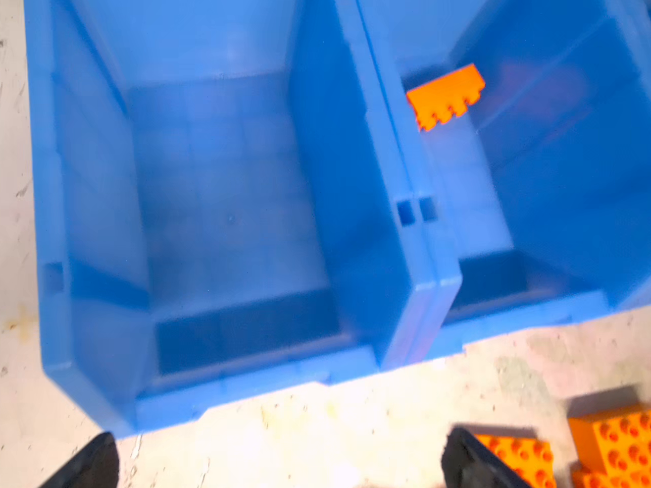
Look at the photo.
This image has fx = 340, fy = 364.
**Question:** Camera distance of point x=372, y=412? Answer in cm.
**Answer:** 24 cm.

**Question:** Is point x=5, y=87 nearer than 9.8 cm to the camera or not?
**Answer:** No.

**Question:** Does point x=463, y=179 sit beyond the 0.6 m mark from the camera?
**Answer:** No.

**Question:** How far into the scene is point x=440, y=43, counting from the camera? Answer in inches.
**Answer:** 11 in.

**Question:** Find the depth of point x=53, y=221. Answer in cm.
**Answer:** 12 cm.

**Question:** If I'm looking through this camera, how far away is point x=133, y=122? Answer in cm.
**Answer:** 24 cm.

